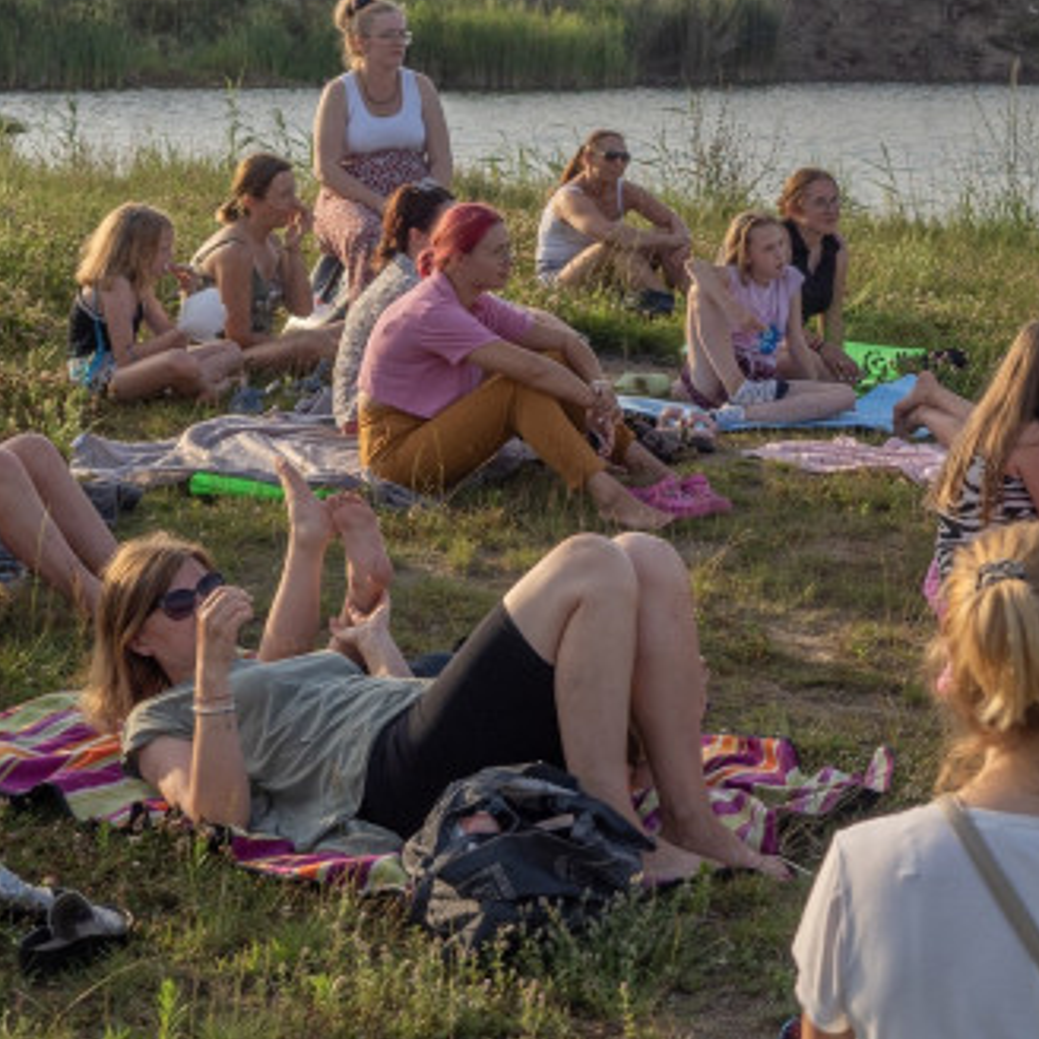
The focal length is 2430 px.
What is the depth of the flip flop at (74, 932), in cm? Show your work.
Endpoints: (18, 962), (127, 917)
Physical span ~ 20.5 cm
Span in pixels = sqrt((127 - 18)**2 + (962 - 917)**2) = 118 px
Depth = focal length * physical span / span in pixels = 2430 * 20.5 / 118 = 422.2 cm
